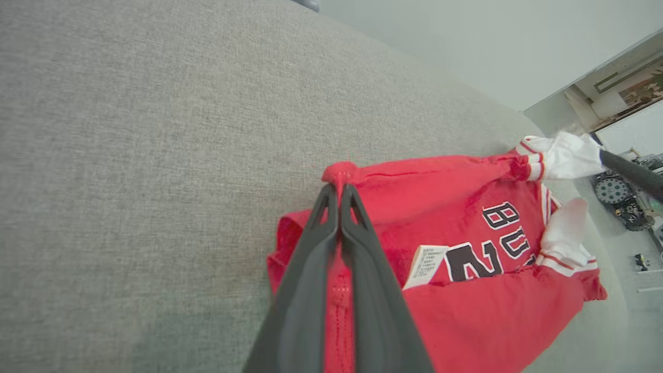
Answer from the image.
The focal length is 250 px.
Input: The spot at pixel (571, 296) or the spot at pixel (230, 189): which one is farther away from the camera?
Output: The spot at pixel (571, 296)
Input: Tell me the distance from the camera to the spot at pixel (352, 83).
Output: 25.1 centimetres
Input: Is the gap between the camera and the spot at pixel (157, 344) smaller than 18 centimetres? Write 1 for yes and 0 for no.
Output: 1
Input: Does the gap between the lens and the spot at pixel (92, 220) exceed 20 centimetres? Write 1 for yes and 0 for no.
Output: 0
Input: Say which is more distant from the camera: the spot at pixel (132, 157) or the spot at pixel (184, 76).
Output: The spot at pixel (184, 76)
